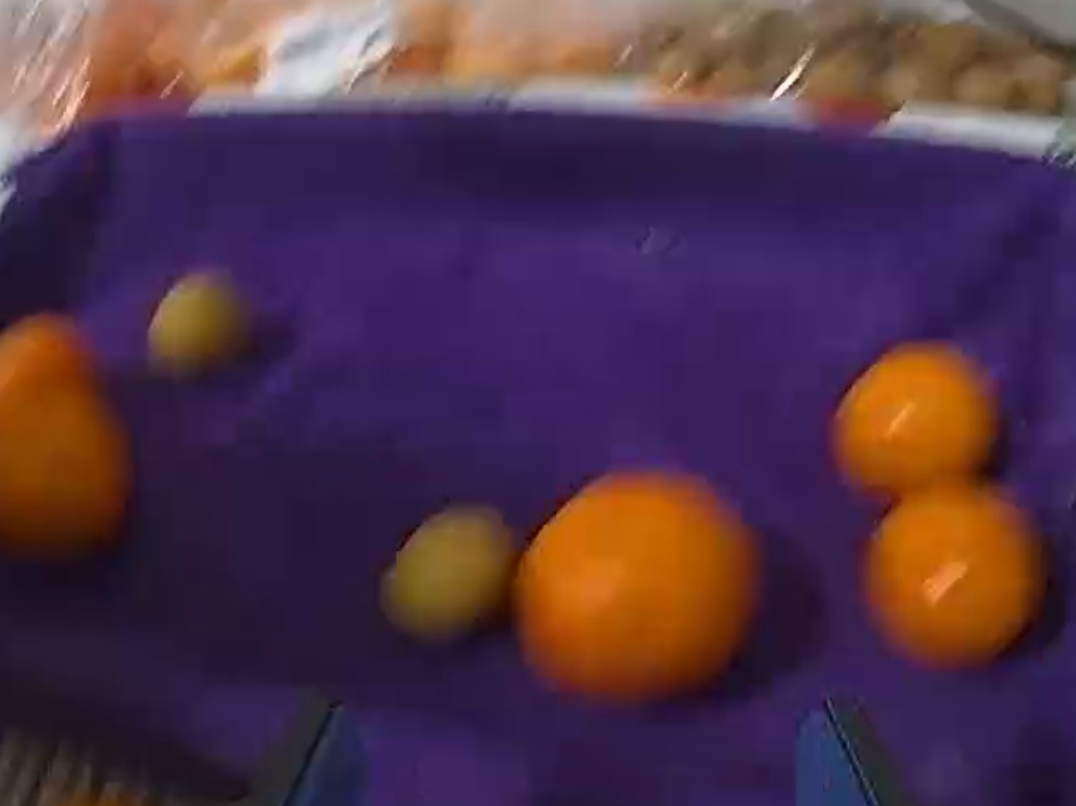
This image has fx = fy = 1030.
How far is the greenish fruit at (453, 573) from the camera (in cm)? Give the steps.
Real size: about 2.9 cm
Edges: (400, 627), (504, 524)
Apparent size = sqrt((504 - 400)^2 + (627 - 524)^2) = 146 px
Distance = focal length * real size / apparent size = 1030 * 2.9 / 146 = 20.5 cm
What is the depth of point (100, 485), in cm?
22.2
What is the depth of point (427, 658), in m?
0.205
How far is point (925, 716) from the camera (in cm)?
18.4
